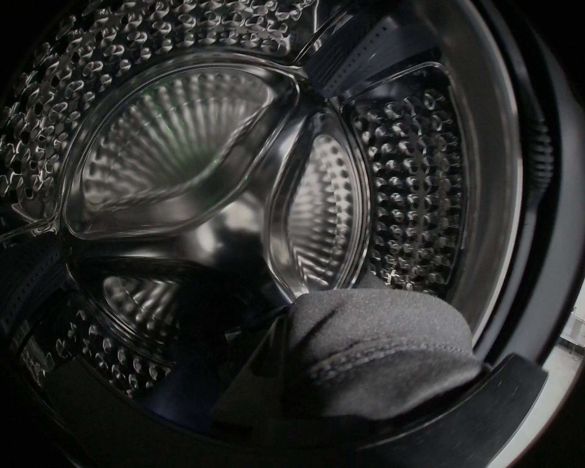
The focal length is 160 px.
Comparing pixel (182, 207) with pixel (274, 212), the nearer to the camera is pixel (182, 207).
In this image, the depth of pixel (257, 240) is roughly 18 centimetres.
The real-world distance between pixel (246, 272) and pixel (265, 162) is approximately 13 centimetres.
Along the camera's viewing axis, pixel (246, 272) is 18 centimetres out.
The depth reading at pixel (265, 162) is 17 centimetres.
